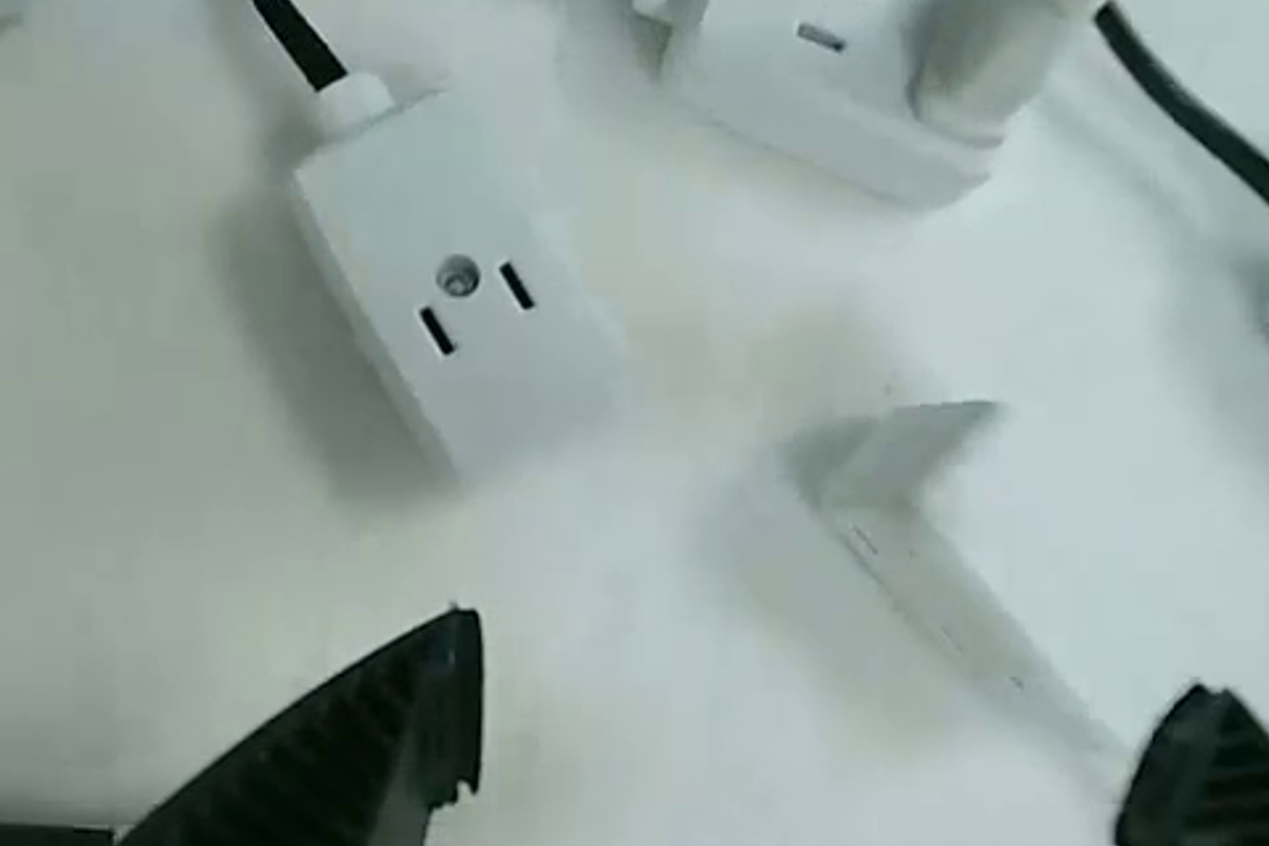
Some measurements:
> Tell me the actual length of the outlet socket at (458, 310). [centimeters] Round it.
around 5 cm
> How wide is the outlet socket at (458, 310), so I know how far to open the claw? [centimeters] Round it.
around 3 cm
